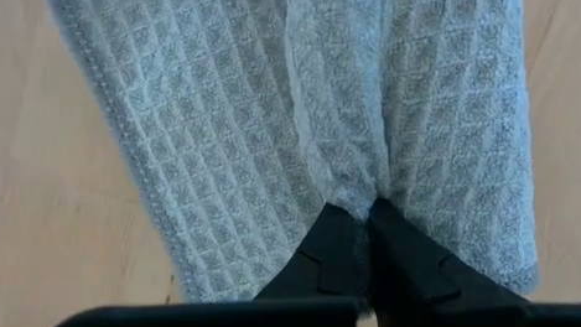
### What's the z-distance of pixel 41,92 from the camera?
11 cm

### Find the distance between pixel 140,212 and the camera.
12 cm

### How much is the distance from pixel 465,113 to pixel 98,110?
9 cm

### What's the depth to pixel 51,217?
12 cm

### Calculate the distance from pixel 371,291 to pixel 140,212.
7 cm

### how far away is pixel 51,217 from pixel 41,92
4 cm

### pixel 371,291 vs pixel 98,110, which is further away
pixel 98,110

